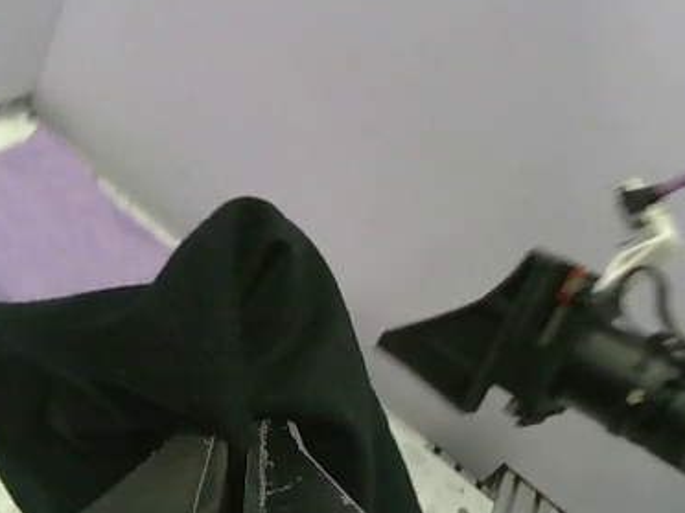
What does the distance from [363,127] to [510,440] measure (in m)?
0.380

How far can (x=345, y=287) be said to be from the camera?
81.7 centimetres

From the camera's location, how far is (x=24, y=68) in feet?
2.776

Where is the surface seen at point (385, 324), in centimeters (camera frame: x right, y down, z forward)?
(4.7, 7.7, 81.5)

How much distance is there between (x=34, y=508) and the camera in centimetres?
14.5

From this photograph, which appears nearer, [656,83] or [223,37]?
[656,83]

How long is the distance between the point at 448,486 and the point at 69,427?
0.672 meters

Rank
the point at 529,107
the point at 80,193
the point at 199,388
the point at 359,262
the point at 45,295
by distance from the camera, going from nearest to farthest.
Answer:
the point at 199,388, the point at 45,295, the point at 529,107, the point at 80,193, the point at 359,262

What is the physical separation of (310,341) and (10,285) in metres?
0.514

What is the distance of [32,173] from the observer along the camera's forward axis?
2.349 ft

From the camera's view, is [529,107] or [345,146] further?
[345,146]

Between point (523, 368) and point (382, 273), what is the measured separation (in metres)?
0.399

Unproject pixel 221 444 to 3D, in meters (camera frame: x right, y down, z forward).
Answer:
(-0.018, 0.028, 0.106)

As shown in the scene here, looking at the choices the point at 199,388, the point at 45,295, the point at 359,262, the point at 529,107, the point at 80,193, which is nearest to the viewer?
the point at 199,388

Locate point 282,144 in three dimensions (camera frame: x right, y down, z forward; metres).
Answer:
(-0.067, -0.122, 0.787)

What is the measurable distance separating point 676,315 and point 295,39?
45.9 cm

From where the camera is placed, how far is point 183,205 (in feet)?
2.835

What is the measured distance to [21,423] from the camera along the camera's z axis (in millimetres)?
142

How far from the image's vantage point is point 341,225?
79.3 cm

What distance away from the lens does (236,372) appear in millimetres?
130

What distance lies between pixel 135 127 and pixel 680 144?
58.3cm

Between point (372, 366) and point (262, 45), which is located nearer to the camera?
point (262, 45)

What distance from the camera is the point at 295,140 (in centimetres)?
78.0
